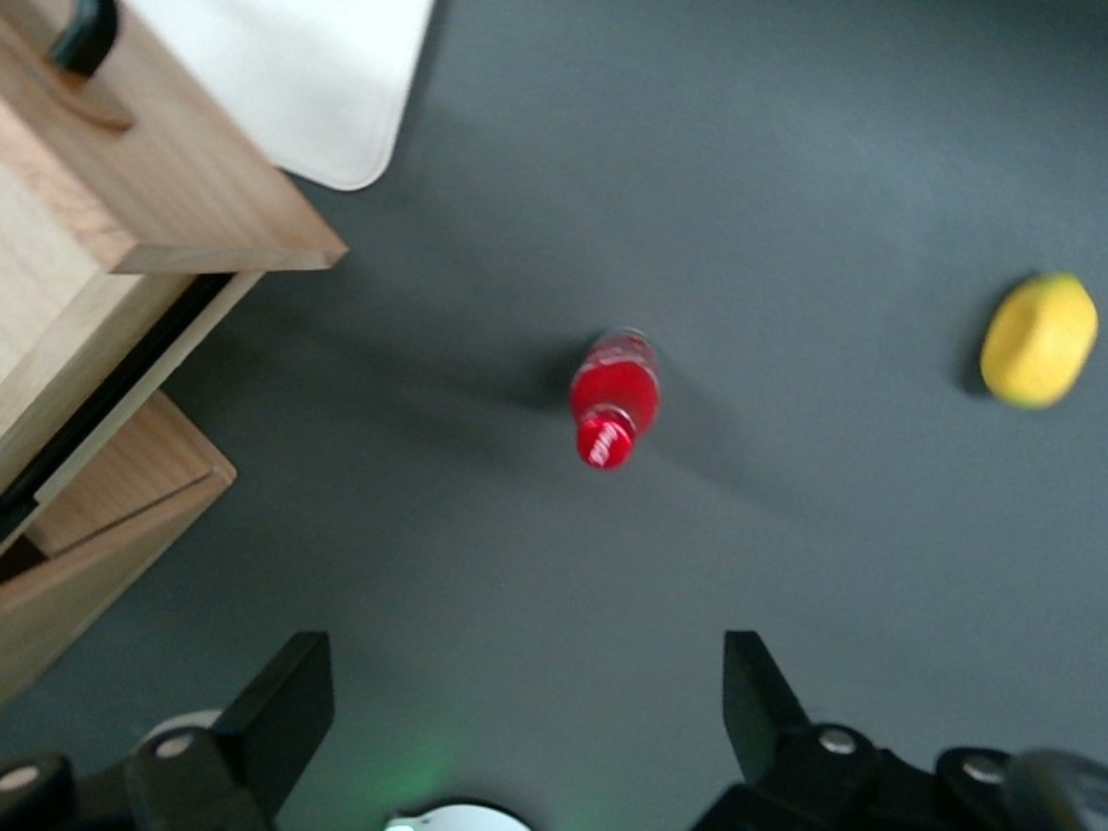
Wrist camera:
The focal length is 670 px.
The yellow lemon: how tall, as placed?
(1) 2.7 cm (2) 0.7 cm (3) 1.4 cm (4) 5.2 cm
(4) 5.2 cm

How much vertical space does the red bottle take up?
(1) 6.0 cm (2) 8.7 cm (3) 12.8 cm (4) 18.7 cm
(4) 18.7 cm

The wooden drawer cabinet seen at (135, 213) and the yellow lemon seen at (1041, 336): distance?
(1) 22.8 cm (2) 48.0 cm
(2) 48.0 cm

